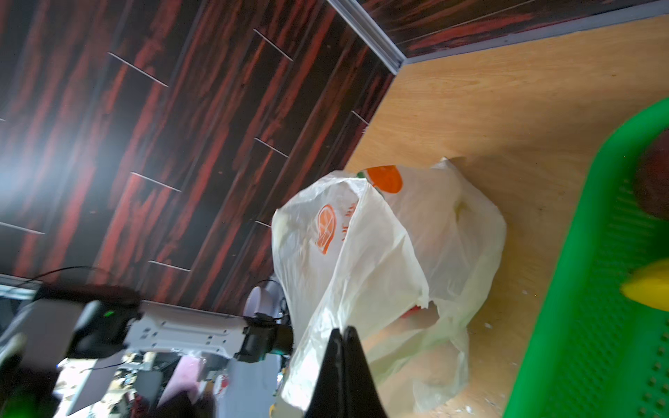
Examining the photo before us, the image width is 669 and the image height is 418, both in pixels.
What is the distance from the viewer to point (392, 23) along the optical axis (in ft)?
2.042

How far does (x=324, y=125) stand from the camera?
0.758m

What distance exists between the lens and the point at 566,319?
17.2 cm

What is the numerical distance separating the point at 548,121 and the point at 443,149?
157mm

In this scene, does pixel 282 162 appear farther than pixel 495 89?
Yes

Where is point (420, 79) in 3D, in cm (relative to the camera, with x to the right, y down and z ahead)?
(20.2, -30.7, 60.4)

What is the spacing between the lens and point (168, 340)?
449 mm

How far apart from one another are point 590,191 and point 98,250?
99.4cm

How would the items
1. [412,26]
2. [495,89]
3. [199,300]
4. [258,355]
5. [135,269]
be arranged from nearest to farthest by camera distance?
[495,89] < [258,355] < [412,26] < [135,269] < [199,300]

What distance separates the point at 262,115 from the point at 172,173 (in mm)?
290

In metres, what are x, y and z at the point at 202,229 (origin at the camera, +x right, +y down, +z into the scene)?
(-0.433, 0.068, 0.727)

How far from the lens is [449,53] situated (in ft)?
1.845

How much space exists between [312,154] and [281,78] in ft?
0.731

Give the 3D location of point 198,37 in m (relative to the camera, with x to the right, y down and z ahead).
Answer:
(-0.349, -0.384, 0.568)

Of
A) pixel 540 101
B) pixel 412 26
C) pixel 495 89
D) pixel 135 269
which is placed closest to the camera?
pixel 540 101

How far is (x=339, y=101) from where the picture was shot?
0.748 metres

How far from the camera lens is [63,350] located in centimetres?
35.8

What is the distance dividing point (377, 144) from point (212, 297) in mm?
741

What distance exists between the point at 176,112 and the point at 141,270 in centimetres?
45.8

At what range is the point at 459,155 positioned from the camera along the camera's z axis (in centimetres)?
41.7

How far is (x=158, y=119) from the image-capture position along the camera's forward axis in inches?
23.43

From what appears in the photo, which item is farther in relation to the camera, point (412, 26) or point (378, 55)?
point (378, 55)
